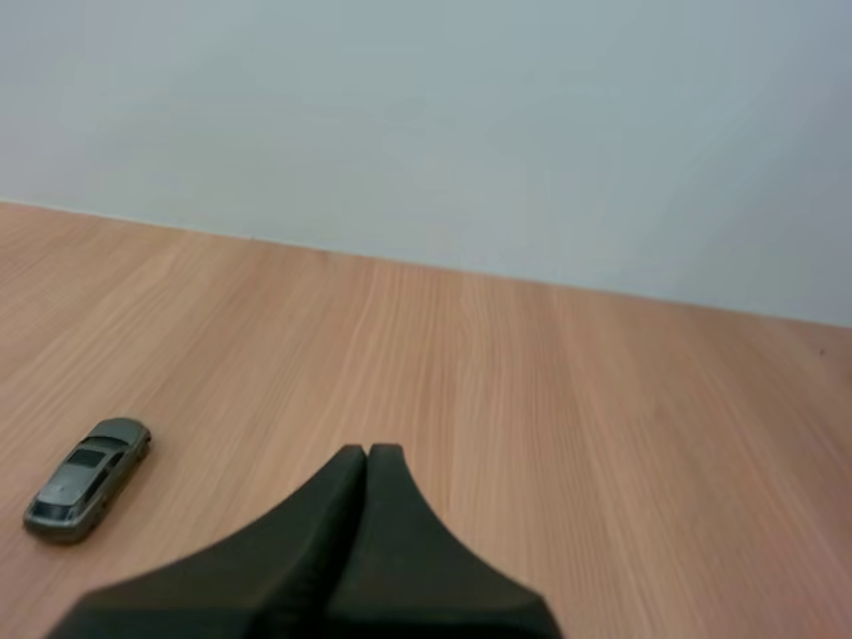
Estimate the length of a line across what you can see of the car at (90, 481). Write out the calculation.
Actual size ≈ 2.7 cm
Edge pixels: (63, 460), (111, 498)
Apparent size = √((111 - 63)² + (498 - 460)²) = 61 px
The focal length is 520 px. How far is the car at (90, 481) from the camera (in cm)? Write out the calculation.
Depth = focal length · actual size / apparent size = 520 · 2.7 / 61 = 23.0 cm
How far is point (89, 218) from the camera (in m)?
0.483
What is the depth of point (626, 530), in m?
0.269
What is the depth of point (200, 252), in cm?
45.9
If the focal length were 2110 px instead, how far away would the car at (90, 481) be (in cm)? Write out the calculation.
Depth = focal length · actual size / apparent size = 2110 · 2.7 / 61 = 93.4 cm
